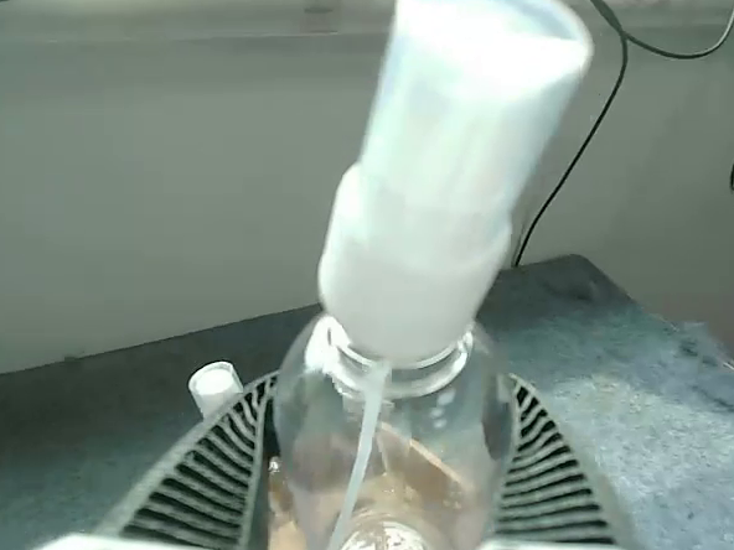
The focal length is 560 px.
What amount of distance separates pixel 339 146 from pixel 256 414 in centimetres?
37.6

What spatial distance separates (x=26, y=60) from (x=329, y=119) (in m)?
0.20

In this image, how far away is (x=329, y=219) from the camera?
0.48m

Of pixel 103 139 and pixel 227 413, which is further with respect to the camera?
pixel 103 139

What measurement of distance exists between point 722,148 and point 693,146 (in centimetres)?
4.7

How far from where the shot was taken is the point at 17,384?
426 millimetres

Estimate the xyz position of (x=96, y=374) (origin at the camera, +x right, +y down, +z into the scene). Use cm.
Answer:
(-20.9, 7.7, 43.7)

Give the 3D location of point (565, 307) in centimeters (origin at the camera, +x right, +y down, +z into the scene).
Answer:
(18.8, 3.1, 52.7)

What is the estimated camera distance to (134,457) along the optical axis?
371mm

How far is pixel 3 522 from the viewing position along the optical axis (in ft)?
1.08

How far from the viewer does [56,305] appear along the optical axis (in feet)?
1.41

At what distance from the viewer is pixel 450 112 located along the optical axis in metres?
0.06

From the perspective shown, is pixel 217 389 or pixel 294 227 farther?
pixel 294 227

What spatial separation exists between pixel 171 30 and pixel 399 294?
365 millimetres

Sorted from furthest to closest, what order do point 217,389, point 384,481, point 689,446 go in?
point 689,446 > point 217,389 > point 384,481

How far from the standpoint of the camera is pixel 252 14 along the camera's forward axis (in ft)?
1.25

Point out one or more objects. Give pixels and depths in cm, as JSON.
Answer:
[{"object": "held bottle", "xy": [388, 496], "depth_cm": 9.2}]

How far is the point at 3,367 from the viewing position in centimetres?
43.5
